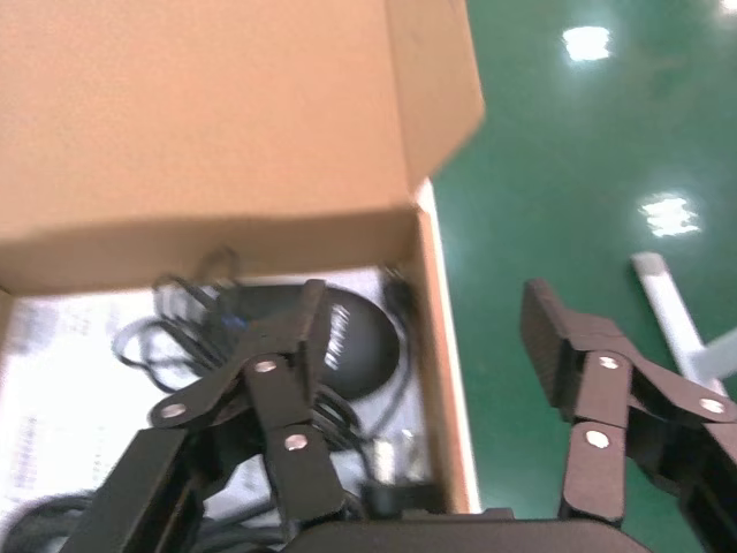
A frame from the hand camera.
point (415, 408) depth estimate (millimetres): 266
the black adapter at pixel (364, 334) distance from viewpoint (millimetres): 269
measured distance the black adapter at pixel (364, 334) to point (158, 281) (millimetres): 122
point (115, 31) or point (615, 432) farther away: point (115, 31)
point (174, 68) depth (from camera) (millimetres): 268
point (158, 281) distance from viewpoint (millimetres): 292
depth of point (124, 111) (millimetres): 262
